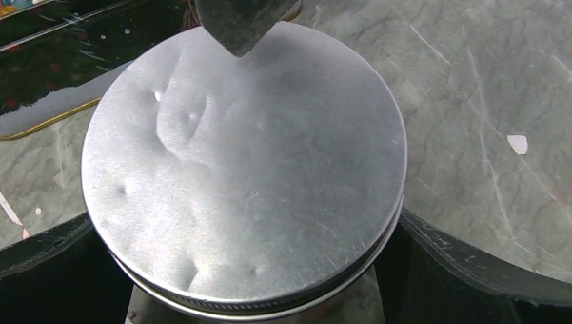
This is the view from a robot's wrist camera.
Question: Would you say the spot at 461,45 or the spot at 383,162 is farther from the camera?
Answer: spot at 461,45

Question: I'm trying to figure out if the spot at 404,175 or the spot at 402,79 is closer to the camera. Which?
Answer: spot at 404,175

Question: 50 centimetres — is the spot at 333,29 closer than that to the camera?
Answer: Yes.

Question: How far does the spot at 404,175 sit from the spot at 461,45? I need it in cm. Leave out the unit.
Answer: 13.8

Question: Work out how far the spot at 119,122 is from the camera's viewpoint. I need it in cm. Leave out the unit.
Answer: 10.4

